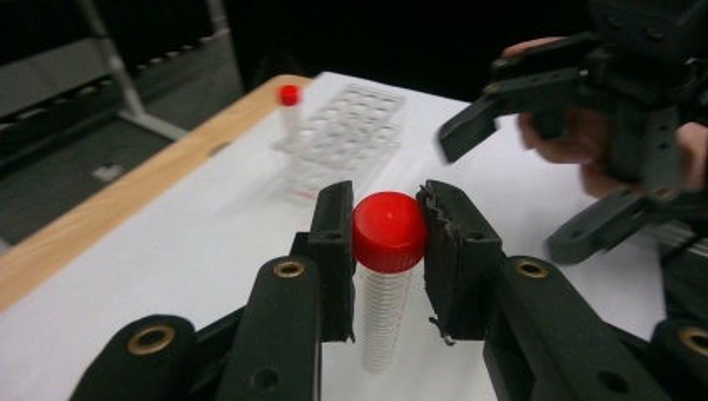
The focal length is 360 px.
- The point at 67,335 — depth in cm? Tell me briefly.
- Close to 29.4 cm.
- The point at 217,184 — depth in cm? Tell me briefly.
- Close to 43.1 cm.
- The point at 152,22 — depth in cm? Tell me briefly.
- Close to 205.1 cm.
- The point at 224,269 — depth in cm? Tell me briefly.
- Close to 34.0 cm.
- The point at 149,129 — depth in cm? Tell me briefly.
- Close to 163.7 cm.
